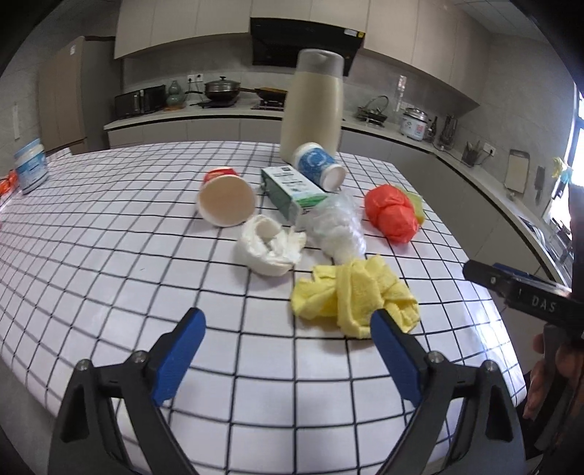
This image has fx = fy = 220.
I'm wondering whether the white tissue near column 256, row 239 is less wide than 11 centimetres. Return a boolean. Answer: True
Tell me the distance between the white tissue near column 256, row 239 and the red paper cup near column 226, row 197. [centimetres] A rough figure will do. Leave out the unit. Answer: 8
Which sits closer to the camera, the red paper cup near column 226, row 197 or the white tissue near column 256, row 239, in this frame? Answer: white tissue
